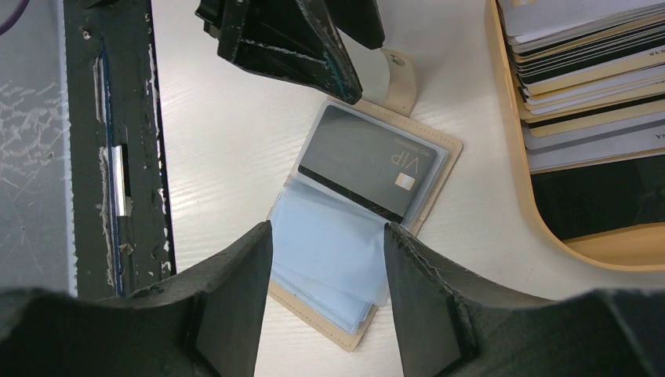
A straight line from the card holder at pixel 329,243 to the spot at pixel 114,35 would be 31.6 centimetres long.
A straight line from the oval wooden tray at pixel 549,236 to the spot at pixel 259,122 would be 21.3 centimetres long.
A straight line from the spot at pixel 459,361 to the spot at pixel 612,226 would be 17.1 centimetres long.
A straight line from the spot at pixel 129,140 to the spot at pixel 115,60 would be 9.0 centimetres long.
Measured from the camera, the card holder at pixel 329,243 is 23.4 centimetres away.
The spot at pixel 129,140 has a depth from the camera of 32.4 centimetres.
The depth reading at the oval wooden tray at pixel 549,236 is 16.1 centimetres.
